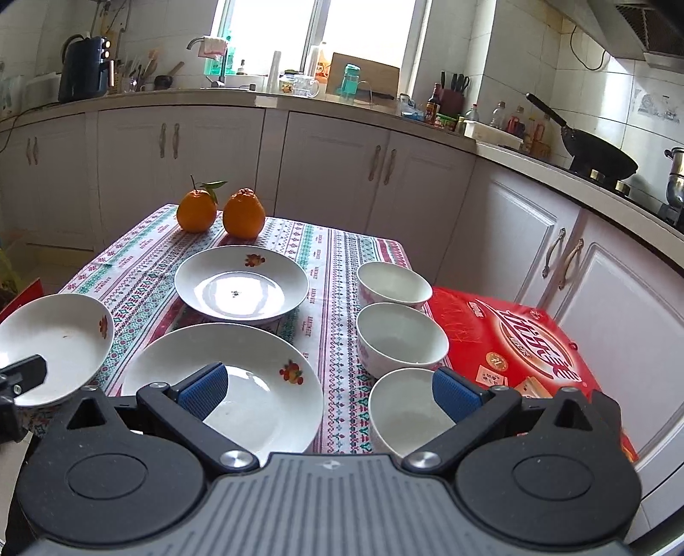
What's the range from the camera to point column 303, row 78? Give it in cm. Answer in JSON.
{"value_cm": 106}
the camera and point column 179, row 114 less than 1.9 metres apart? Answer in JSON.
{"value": true}
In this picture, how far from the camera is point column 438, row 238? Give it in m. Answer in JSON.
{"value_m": 1.31}
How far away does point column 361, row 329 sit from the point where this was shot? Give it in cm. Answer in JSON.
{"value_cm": 36}
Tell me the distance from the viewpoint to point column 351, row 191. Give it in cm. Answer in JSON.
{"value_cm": 119}
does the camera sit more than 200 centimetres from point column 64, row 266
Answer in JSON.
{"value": false}
